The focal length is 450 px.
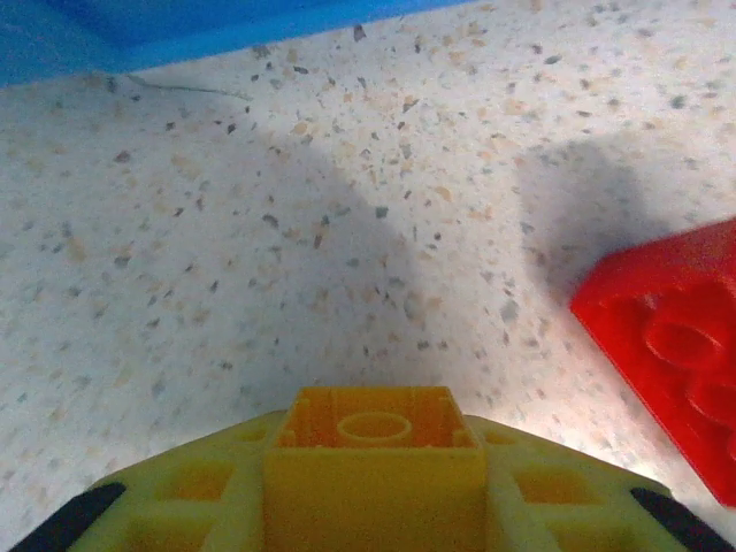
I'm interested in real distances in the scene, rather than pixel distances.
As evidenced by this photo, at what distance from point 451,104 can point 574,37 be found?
3.2cm

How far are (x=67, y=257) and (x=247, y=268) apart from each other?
4.2cm

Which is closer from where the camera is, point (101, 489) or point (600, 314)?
point (101, 489)

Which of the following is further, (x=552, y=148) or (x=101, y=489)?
(x=552, y=148)

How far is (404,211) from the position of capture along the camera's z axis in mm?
104

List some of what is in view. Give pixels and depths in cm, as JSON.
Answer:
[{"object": "red brick", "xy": [679, 346], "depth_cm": 8.9}, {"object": "yellow brick", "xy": [374, 454], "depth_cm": 6.4}]

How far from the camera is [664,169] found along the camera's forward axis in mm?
105

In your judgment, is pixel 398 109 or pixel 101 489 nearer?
pixel 101 489

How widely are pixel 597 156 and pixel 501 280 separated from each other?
1.43 inches

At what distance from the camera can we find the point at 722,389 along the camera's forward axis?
8.7 centimetres

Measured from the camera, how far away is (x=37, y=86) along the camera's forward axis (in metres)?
0.098

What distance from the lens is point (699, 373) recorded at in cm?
8.9

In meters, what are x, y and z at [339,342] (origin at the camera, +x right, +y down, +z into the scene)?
(-0.007, 0.016, 0.107)

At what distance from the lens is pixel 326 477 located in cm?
6.4

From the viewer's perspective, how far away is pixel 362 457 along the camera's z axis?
0.209 feet

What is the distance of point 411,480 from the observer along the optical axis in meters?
0.064

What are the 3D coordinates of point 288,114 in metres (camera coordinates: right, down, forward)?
(-0.018, -0.036, 0.101)

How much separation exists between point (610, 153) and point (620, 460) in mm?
77
